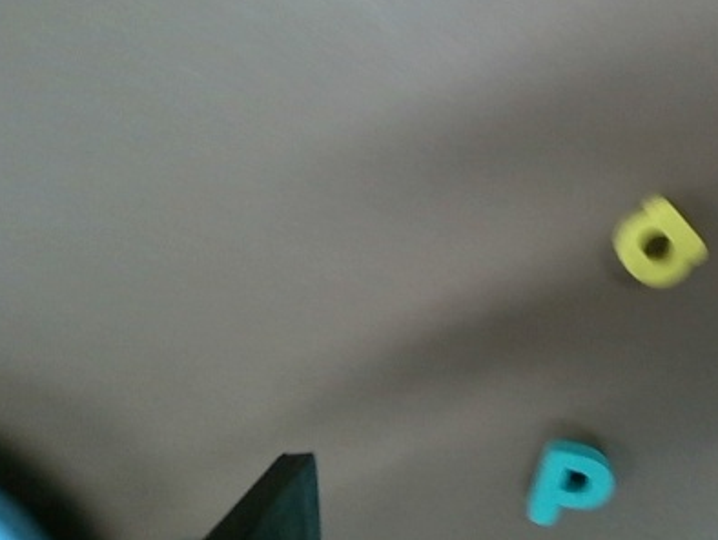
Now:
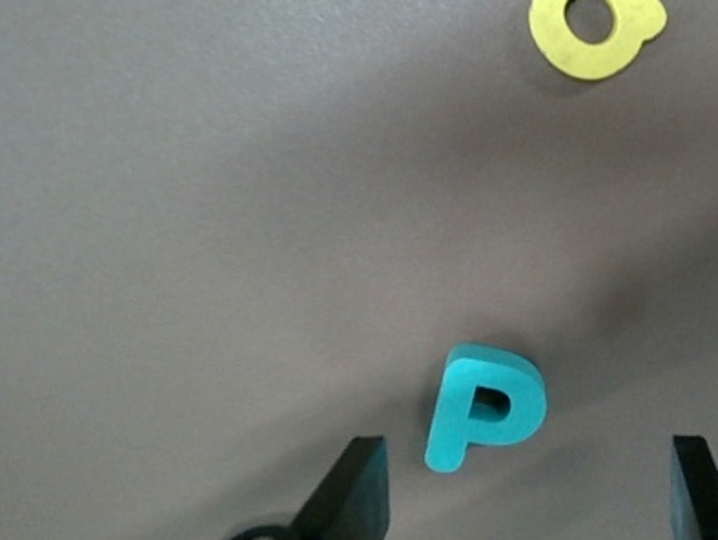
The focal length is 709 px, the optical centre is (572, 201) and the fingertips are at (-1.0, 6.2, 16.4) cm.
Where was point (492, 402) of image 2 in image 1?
[576, 479]
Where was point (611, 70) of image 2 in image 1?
[671, 283]
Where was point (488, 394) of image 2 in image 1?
[574, 474]
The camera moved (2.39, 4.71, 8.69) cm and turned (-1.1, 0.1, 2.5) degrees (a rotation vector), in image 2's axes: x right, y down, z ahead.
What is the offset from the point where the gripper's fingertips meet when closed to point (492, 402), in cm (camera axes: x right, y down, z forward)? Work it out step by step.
Same point in image 1: (576, 479)
Lens distortion: small
Without the rotation = (576, 479) rotated by (1.1, -0.1, -2.5) degrees = (586, 463)
Parallax in x = 586 - 492 = 94 px
Pixels from centre = 586 - 572 = 14 px
Depth = (focal length × move right - pixels from centre × move ahead) / parallax = (709 × 2.39 - 14 × 8.69) / 94 = (1694.51 - 121.66) / 94 = 1572.85 / 94 = 16.7 cm
Right of the camera = (x - centre x) × depth / focal length = (492 - 572) × 16.7 / 709 = -1.9 cm
Down from the camera = (y - centre y) × depth / focal length = (402 - 201) × 16.7 / 709 = 4.7 cm
From the fingertips = (right, down, depth) - fingertips = (-1.9, 4.7, 16.7) - (-1.0, 6.2, 16.4) = (-0.9, -1.5, 0.3) cm
Between the fingers? maybe
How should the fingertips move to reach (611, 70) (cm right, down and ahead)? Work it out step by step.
Same point in image 1: (671, 283)
Lens distortion: small
Without the rotation = (671, 283) rotated by (1.1, -0.1, -2.5) degrees = (673, 265)
Parallax in y = 265 - 70 = 195 px
Pixels from centre = 265 - 201 = 64 px
Depth = (focal length × move down - pixels from centre × move ahead) / parallax = (709 × 4.71 - 64 × 8.69) / 195 = (3339.39 - 556.16) / 195 = 2783.23 / 195 = 14.3 cm
Right of the camera = (x - centre x) × depth / focal length = (611 - 572) × 14.3 / 709 = 0.8 cm
Down from the camera = (y - centre y) × depth / focal length = (70 - 201) × 14.3 / 709 = -2.6 cm
From the fingertips = (right, down, depth) - fingertips = (0.8, -2.6, 14.3) - (-1.0, 6.2, 16.4) = (1.8, -8.8, -2.1) cm
Between the fingers? no
